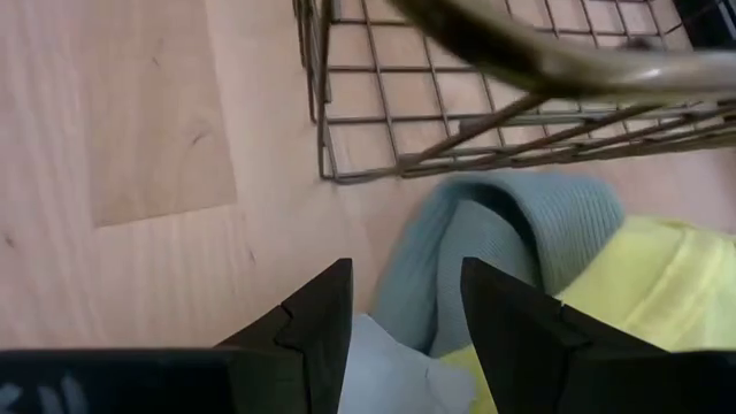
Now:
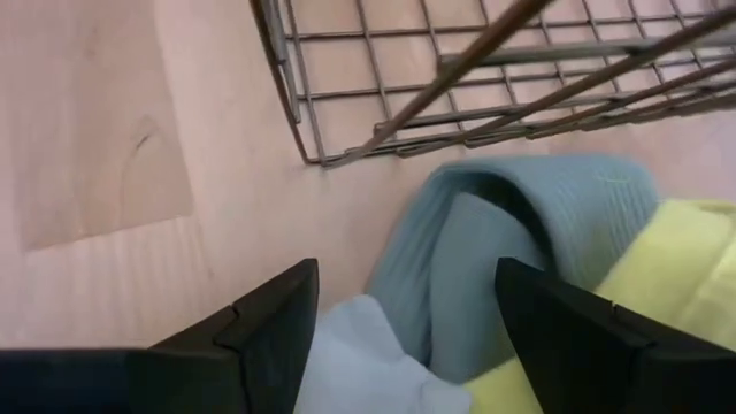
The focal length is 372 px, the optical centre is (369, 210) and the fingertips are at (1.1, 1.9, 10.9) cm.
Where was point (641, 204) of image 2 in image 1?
[609, 216]
